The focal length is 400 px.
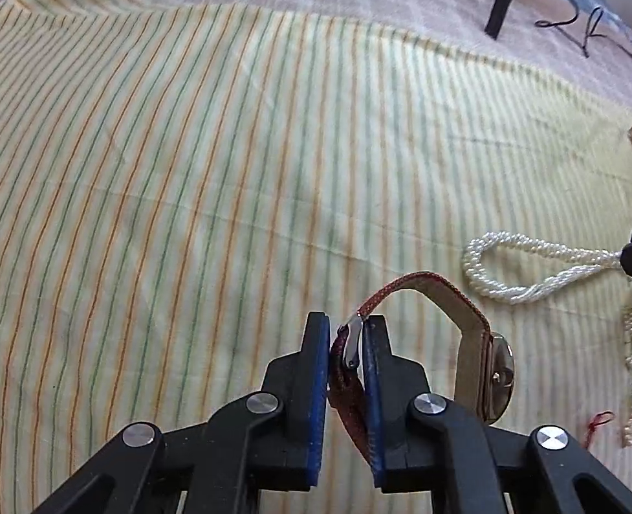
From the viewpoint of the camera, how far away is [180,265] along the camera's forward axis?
0.165 m

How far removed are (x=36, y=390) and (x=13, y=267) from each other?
0.056m

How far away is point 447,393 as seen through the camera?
16.9 cm

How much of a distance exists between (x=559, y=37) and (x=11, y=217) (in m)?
0.540

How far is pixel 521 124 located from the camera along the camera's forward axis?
254mm

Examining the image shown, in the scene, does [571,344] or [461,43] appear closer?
[571,344]

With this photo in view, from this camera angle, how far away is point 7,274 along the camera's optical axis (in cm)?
14.2

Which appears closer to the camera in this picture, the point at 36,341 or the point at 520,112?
the point at 36,341

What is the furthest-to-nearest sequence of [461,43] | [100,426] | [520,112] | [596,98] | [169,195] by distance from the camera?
[596,98]
[461,43]
[520,112]
[169,195]
[100,426]

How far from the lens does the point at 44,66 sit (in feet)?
0.605

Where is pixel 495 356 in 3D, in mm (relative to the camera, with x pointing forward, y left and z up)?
(114, -56, -32)

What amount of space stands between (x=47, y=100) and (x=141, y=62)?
0.203 ft

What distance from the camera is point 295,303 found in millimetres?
171

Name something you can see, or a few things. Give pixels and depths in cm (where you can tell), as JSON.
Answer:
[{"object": "rope", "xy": [528, 270]}, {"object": "cloth", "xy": [147, 204], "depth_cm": 17.1}, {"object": "watch", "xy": [490, 373], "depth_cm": 11.1}]

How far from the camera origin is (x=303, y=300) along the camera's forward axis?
172mm

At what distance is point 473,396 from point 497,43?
33.9 centimetres

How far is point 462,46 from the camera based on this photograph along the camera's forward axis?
11.19 inches

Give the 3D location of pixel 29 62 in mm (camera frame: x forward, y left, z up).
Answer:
(183, 187, 118)
